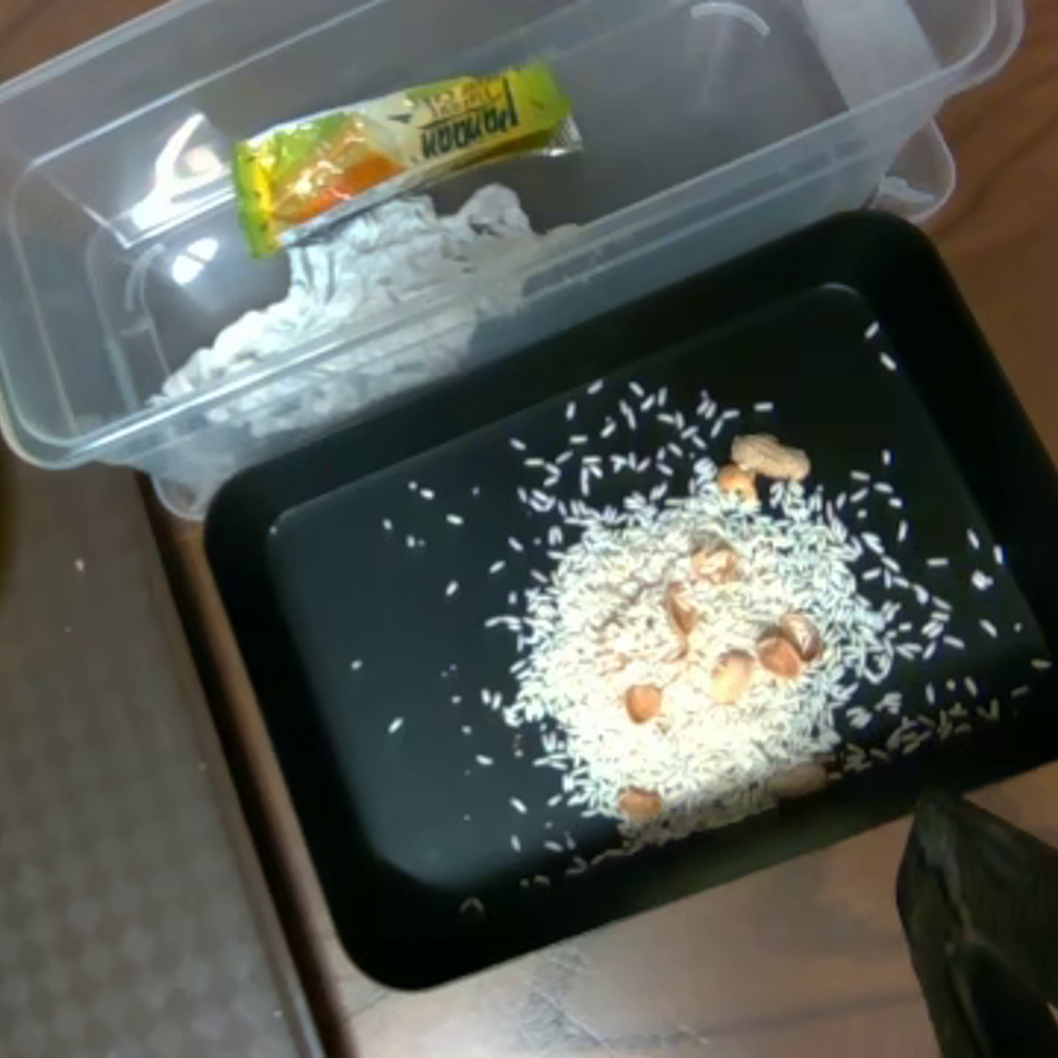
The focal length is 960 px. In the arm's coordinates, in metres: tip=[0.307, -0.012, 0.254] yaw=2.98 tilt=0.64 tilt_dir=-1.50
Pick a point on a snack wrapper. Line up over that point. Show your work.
Snack wrapper: pixel (330, 163)
Going straight down, the gripper lands at: (545, 753)
Gap right in the picture ≈ -0.075 m
Gap up in the picture ≈ 0.222 m
Picture right, in the arm's axes = (cos(yaw), sin(yaw)) = (cos(2.98), sin(2.98)) = (-0.987, 0.161)
Picture up, in the arm's axes = (-sin(yaw), cos(yaw)) = (-0.161, -0.987)
Move = gap right * picture right + gap up * picture up = -0.075 * (-0.987, 0.161) + 0.222 * (-0.161, -0.987) = (0.038, -0.231) m
New position = tip + move = (0.307, -0.012) + (0.038, -0.231) = (0.345, -0.243) m
Length of the move = sqrt(0.038^2 + (-0.231)^2) = 0.234 m
Lined up already (within 0.02 m)? 0.234 >= 0.02, so no
